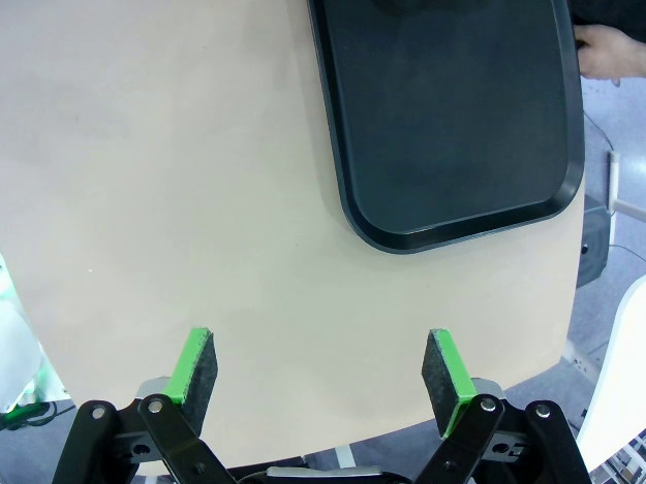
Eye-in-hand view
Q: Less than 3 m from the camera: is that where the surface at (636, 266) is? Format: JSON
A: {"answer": true}
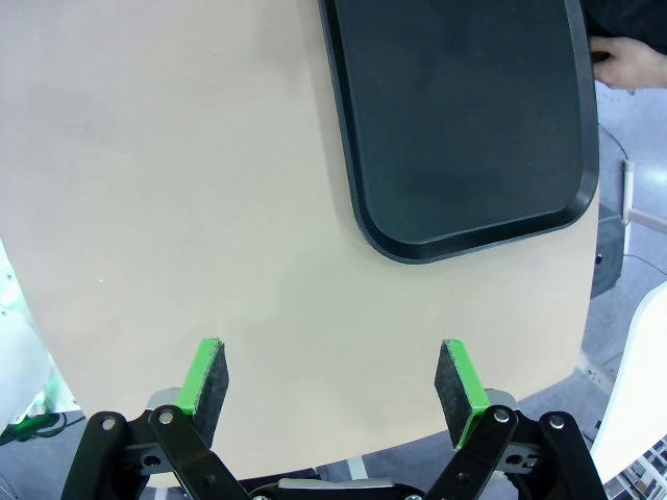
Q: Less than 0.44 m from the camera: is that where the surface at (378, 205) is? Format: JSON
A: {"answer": true}
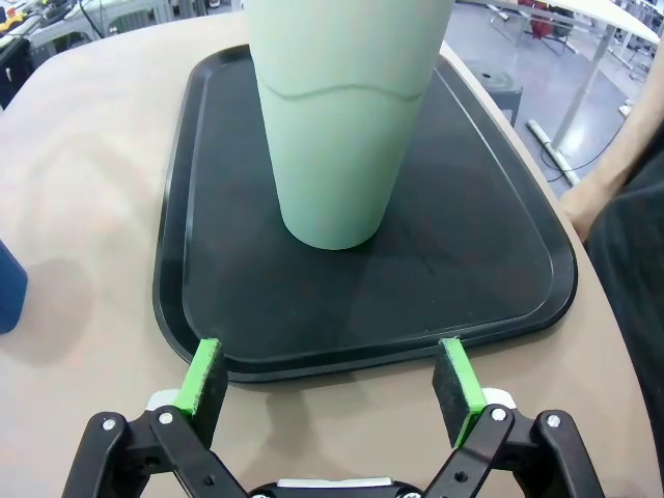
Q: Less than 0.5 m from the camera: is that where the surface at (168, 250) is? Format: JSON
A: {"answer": true}
